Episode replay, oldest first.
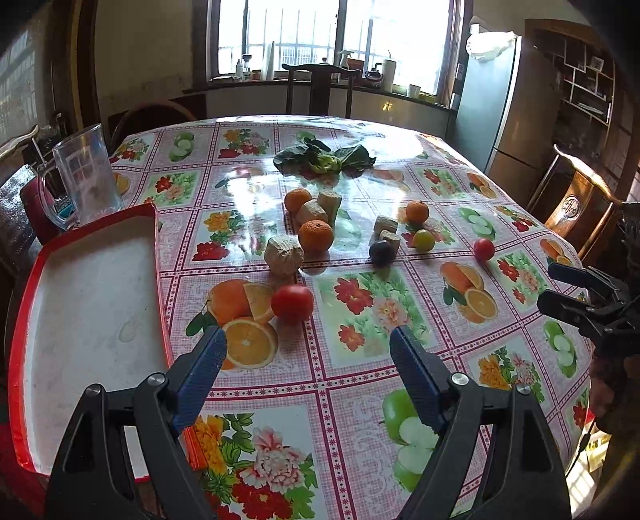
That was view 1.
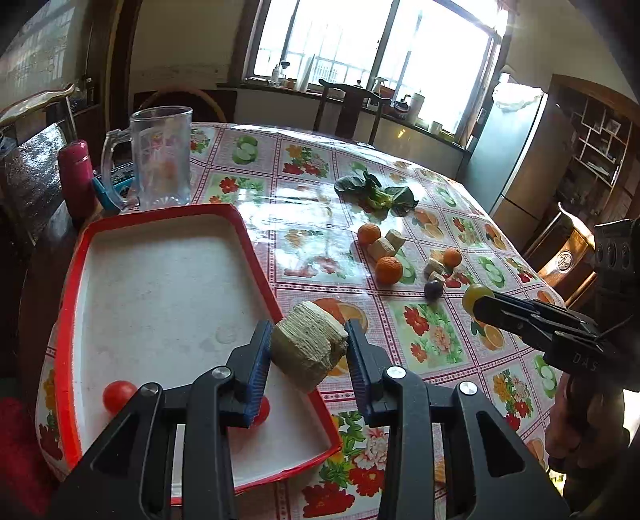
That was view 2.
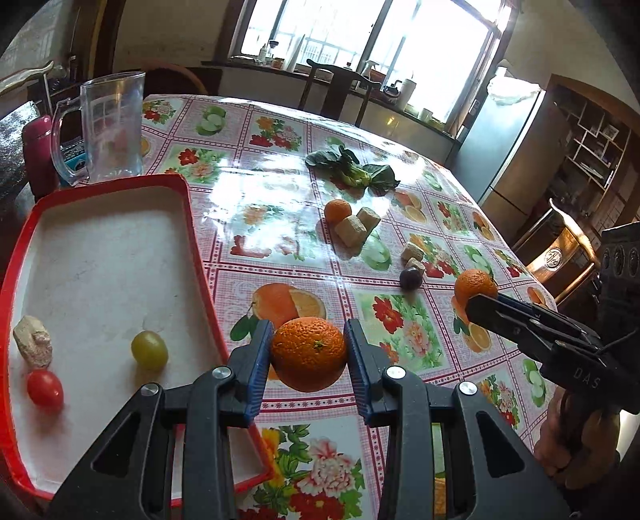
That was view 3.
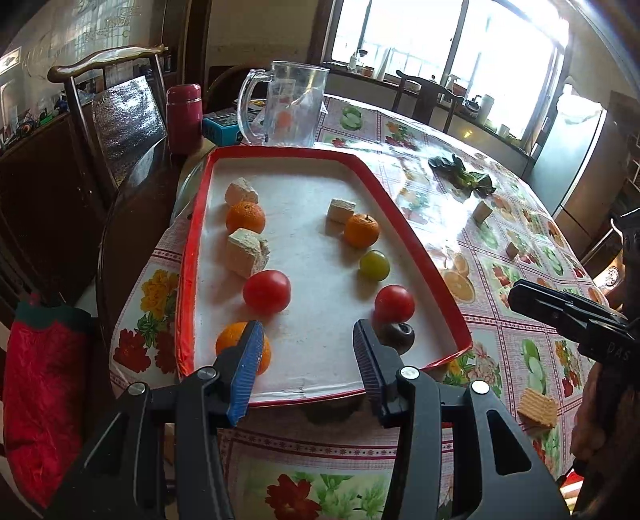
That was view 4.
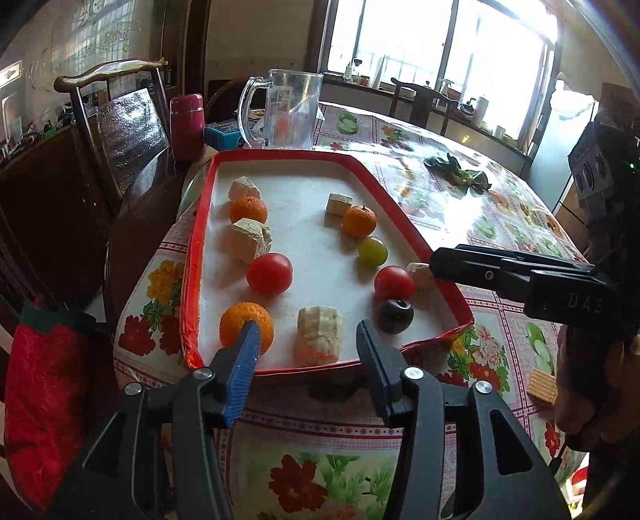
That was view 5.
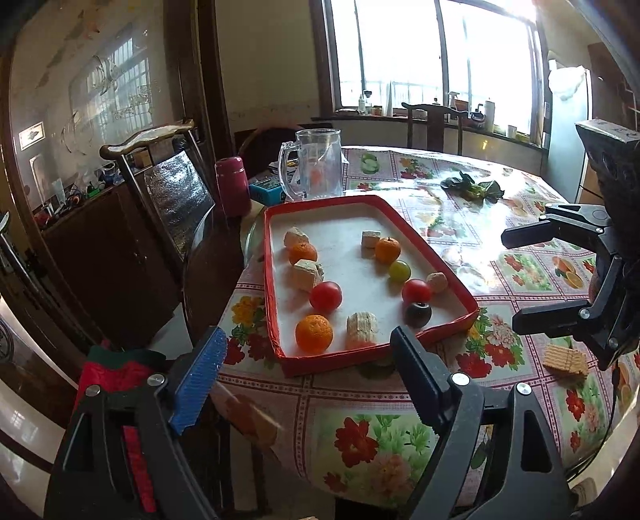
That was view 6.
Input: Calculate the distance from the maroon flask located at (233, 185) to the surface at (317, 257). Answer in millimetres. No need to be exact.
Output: 311
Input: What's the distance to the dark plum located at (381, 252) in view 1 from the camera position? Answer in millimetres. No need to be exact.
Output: 250
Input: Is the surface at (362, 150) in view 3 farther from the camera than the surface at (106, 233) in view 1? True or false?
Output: True
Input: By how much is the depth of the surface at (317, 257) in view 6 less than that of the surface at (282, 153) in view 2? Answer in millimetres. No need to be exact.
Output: 147
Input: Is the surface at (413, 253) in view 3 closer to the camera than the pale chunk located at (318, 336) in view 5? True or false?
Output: False
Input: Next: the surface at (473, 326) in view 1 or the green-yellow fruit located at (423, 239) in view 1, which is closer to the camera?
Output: surface at (473, 326) in view 1
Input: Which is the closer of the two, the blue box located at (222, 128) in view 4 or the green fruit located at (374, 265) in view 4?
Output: green fruit
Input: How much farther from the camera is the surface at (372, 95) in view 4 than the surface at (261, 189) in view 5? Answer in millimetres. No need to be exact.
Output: 1030
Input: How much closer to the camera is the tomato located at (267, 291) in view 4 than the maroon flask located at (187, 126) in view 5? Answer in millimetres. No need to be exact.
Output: 206
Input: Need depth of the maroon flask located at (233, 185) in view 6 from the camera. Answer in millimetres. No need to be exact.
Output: 515
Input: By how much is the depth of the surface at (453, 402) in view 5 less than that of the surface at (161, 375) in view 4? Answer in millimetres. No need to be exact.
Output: 76
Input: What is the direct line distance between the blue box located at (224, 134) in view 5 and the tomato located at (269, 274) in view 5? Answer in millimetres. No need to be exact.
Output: 313
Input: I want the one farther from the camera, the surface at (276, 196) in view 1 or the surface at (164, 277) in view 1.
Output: surface at (276, 196) in view 1
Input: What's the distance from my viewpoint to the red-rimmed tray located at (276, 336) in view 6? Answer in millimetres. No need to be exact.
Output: 220
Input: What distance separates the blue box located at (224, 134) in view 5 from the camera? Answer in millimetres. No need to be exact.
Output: 360
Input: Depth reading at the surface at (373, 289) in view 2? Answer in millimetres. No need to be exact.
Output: 299
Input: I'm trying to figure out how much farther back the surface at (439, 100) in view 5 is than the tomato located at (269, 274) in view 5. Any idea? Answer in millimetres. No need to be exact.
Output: 1104
